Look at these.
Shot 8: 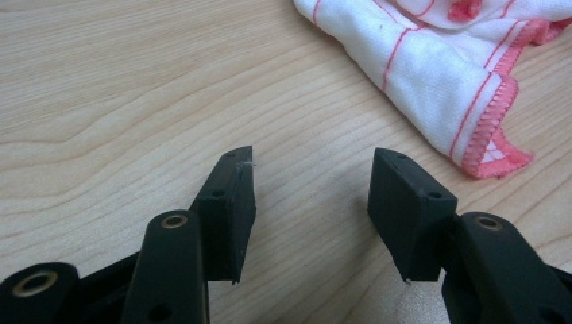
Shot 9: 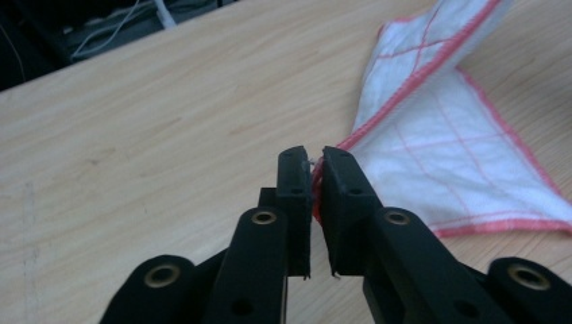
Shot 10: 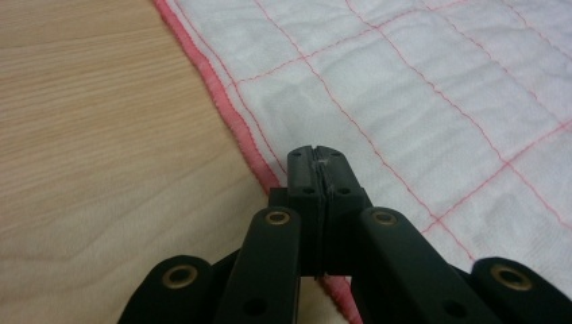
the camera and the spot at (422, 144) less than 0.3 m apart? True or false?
True
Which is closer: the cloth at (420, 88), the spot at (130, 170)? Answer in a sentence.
Out of the cloth at (420, 88) and the spot at (130, 170), closest to the camera is the spot at (130, 170).
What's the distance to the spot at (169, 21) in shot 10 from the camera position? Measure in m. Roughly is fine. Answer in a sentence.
The spot at (169, 21) in shot 10 has a depth from the camera of 0.15 m.
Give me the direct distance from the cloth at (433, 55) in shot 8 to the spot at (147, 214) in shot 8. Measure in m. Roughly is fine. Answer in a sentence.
distance from the cloth at (433, 55) in shot 8 to the spot at (147, 214) in shot 8 is roughly 0.13 m
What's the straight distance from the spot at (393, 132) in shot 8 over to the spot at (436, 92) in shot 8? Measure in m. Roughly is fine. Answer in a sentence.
The real-world distance between the spot at (393, 132) in shot 8 and the spot at (436, 92) in shot 8 is approximately 0.02 m.
